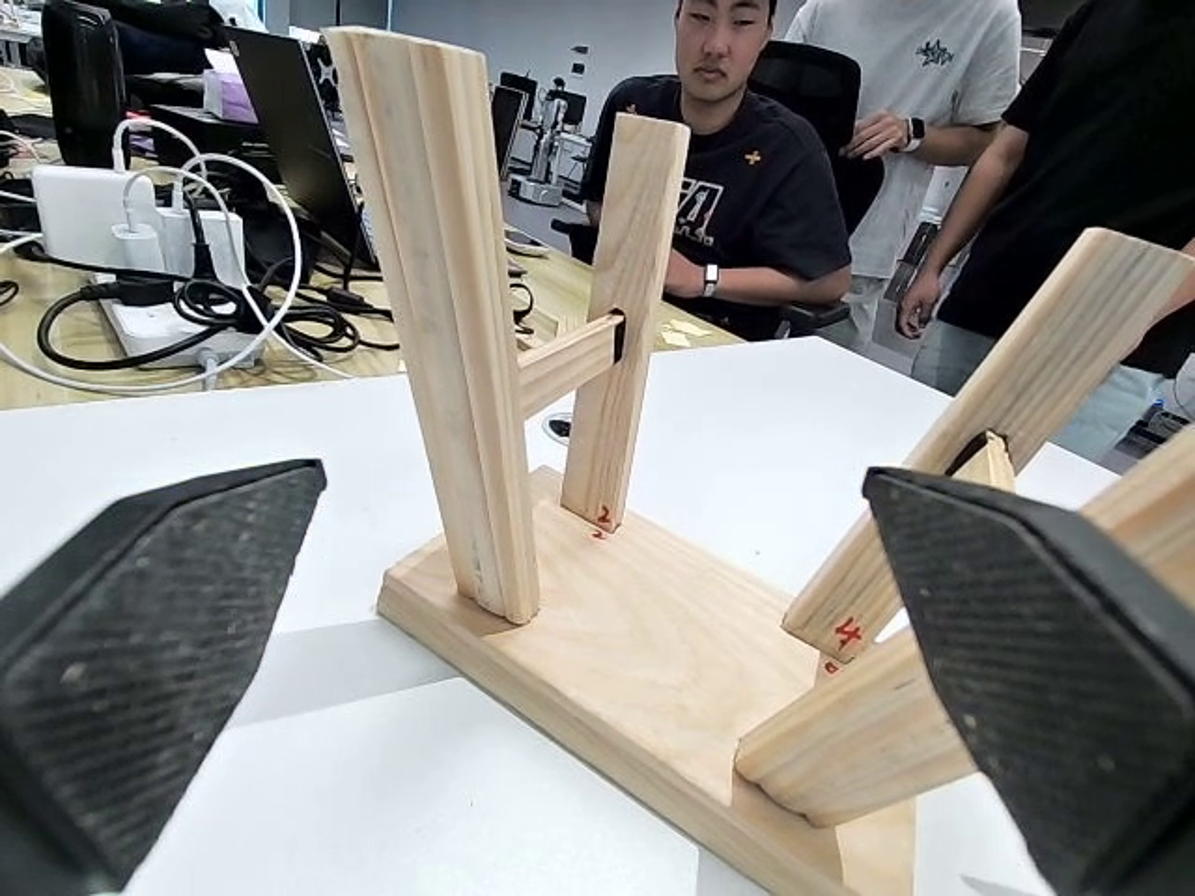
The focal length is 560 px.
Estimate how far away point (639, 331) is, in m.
0.26
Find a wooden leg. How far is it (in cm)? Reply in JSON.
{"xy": [413, 94], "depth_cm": 12.9}
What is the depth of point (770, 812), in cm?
20.6
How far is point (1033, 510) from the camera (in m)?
0.07
